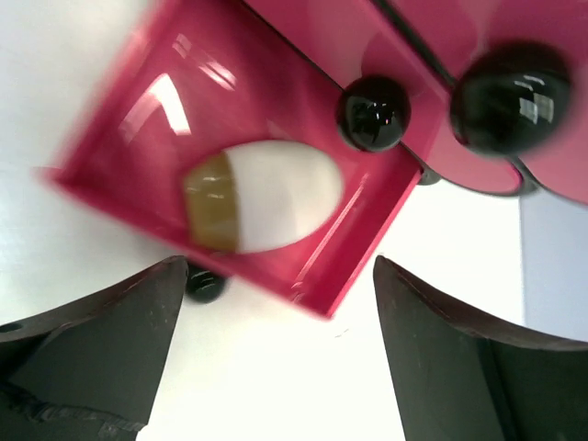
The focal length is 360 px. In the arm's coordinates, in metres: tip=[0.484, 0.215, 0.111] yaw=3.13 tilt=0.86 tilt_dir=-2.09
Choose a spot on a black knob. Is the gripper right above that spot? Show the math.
Black knob: pixel (374, 106)
Spot straight below the gripper: (233, 241)
Error right in the picture ~ 0.033 m
Error up in the picture ~ 0.063 m
Picture right, in the arm's axes = (cos(yaw), sin(yaw)) = (cos(3.13), sin(3.13)) = (-1.000, 0.012)
Picture up, in the arm's axes = (-sin(yaw), cos(yaw)) = (-0.012, -1.000)
Move = error right * picture right + error up * picture up = 0.033 * (-1.000, 0.012) + 0.063 * (-0.012, -1.000) = (-0.034, -0.063) m
Target = tip + move = (0.484, 0.215) + (-0.034, -0.063) = (0.450, 0.152) m
Distance to move = sqrt((-0.034)**2 + (-0.063)**2) = 0.072 m
Lined up (within 0.02 m)? 0.072 >= 0.02, so no
